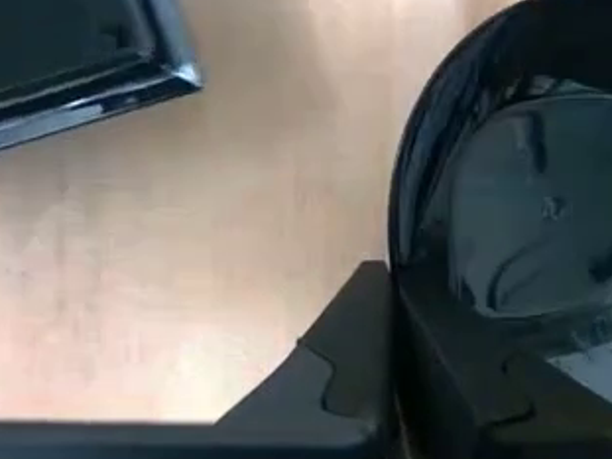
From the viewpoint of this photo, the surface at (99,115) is 4 inches away.
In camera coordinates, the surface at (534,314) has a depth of 4 inches.
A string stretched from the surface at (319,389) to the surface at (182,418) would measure 3 inches.
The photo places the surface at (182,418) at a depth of 5 inches.
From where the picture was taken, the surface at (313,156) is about 5 inches away.
